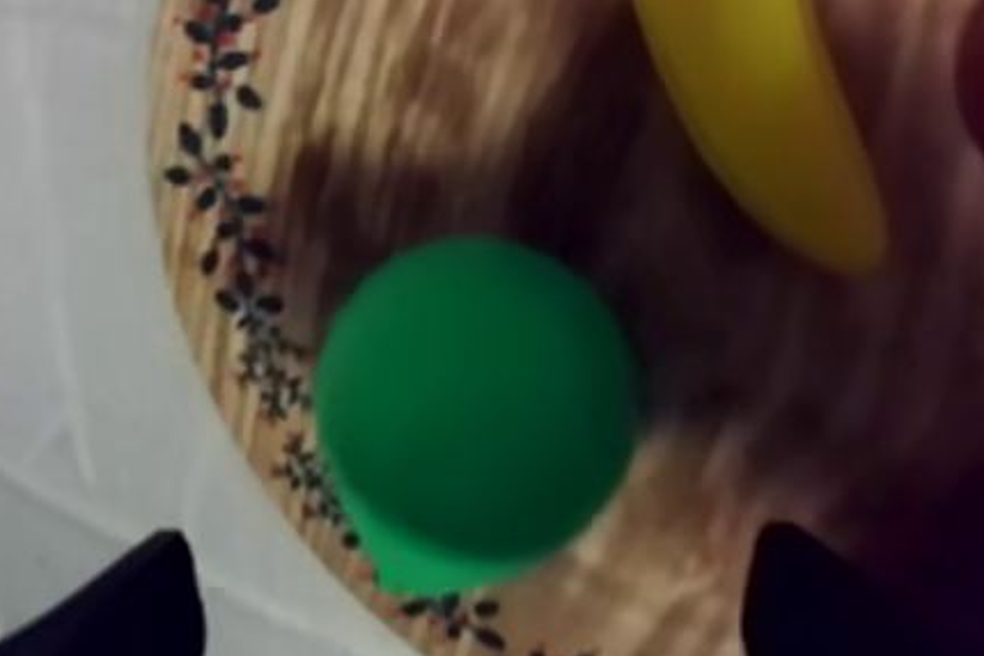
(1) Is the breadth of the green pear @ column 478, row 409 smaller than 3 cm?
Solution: No
